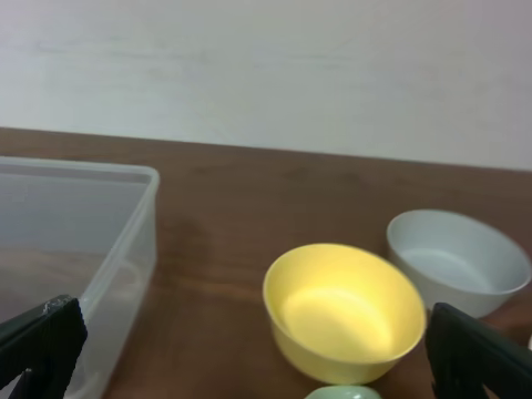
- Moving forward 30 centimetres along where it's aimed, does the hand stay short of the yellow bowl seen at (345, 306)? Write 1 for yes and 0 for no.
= 0
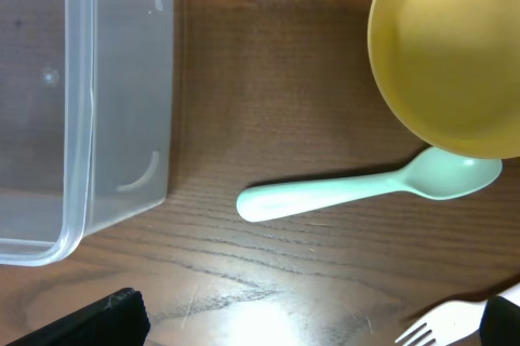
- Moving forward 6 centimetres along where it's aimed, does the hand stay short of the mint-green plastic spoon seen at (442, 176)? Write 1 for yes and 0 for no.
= 1
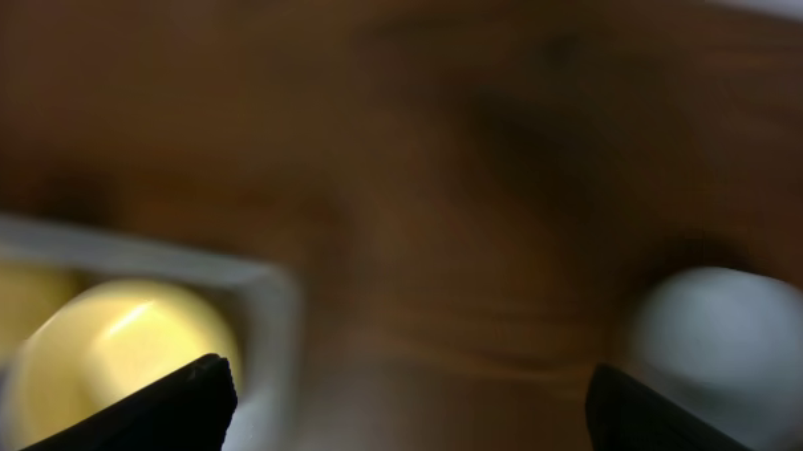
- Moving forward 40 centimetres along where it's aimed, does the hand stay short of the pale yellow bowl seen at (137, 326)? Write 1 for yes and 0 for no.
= 0
